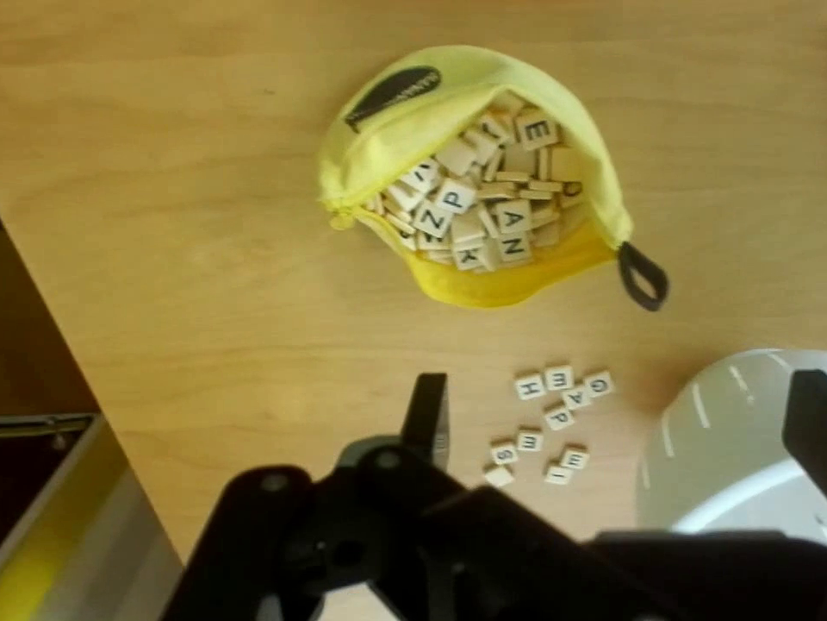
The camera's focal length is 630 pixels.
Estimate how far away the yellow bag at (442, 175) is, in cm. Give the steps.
Physical size: about 14.8 cm
Edges: (320, 173), (617, 179)
Size in the image = sqrt((617 - 320)^2 + (179 - 173)^2) = 297 px
Depth = focal length * physical size / size in the image = 630 * 14.8 / 297 = 31.4 cm
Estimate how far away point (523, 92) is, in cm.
30.7
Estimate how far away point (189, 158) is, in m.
0.357
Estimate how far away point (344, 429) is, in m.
0.484
